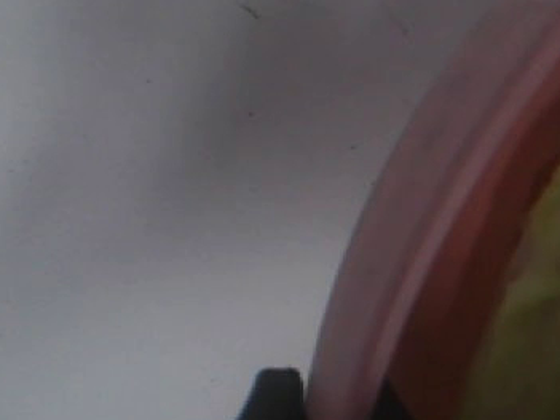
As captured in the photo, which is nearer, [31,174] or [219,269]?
[31,174]

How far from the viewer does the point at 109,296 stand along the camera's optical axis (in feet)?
0.74

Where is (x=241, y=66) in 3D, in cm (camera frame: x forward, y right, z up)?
(21.8, -1.0, 3.9)

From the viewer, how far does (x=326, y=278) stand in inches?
9.63

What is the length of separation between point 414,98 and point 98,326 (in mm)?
113

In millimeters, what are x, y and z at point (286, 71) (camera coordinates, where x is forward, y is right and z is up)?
(223, 2, 39)

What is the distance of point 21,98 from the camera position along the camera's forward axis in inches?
8.02

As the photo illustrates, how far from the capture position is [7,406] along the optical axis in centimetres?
22.6

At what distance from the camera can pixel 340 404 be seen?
0.10 m

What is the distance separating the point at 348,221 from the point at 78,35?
0.09m

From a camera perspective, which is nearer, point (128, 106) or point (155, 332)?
point (128, 106)

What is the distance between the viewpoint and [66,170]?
21.2 cm

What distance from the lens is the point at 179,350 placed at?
237mm

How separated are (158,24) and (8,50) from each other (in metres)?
0.04

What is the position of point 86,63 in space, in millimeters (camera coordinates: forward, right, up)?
(206, -49, 37)

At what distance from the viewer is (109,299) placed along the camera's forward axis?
22.6cm

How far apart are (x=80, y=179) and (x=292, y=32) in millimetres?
70

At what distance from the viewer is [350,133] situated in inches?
9.21

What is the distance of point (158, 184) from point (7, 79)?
0.05 m

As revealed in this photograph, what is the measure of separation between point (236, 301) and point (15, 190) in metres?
0.07

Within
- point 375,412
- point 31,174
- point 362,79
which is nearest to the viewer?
point 375,412

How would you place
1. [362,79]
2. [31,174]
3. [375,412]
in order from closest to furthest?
[375,412] < [31,174] < [362,79]

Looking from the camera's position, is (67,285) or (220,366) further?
(220,366)
